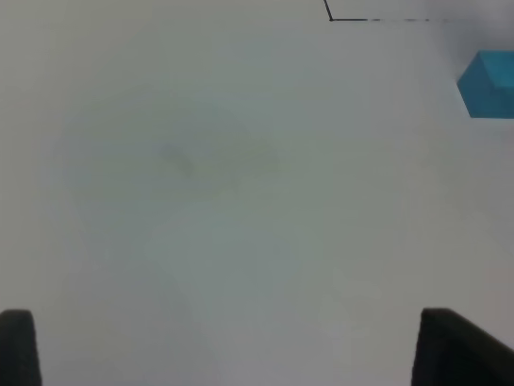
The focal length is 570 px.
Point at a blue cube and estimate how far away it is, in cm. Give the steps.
Position in the image: (486, 85)
Endpoints: (485, 51), (485, 117)
Size in pixels = 117 - 51 = 66 px
Real size: about 5.2 cm
Depth = focal length * real size / size in pixels = 570 * 5.2 / 66 = 44.9 cm
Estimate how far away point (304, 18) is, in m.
0.526
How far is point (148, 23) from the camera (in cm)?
50.1
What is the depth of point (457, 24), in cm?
54.3
